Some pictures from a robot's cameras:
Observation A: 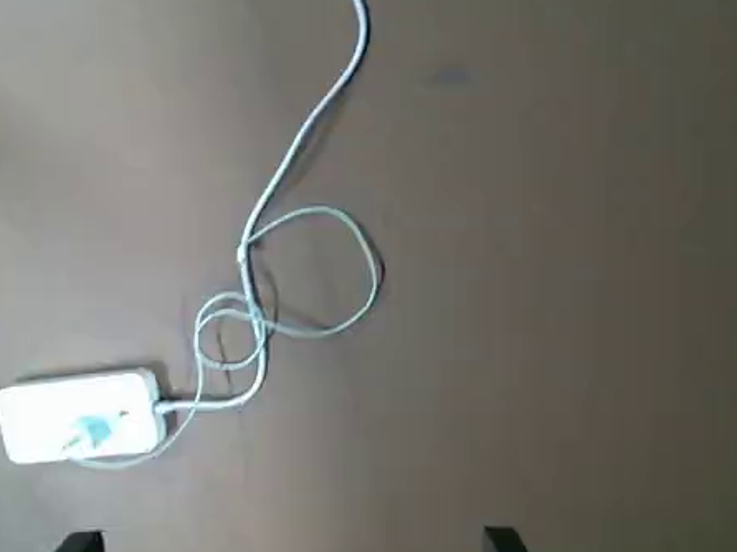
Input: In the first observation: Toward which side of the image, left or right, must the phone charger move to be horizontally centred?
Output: right
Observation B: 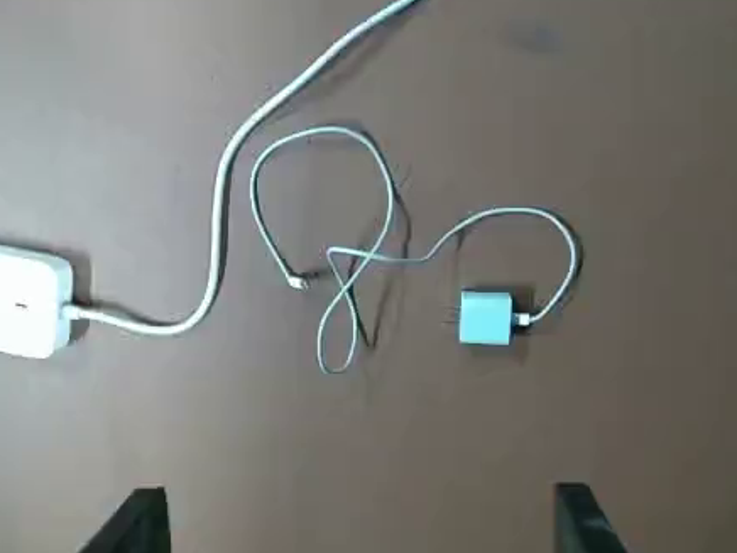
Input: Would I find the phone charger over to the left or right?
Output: right
